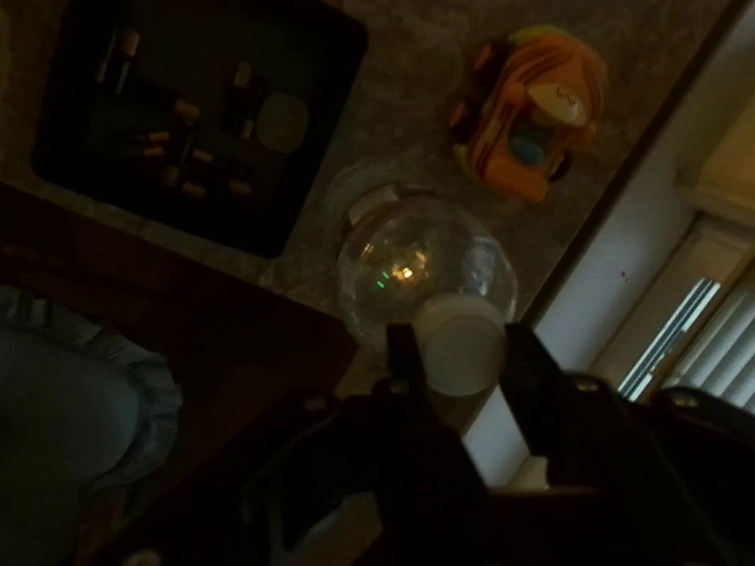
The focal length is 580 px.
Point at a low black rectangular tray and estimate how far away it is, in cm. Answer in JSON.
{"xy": [182, 38], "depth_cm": 38.7}
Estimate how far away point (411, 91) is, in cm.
43.0
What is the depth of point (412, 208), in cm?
21.6
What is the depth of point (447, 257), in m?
0.198
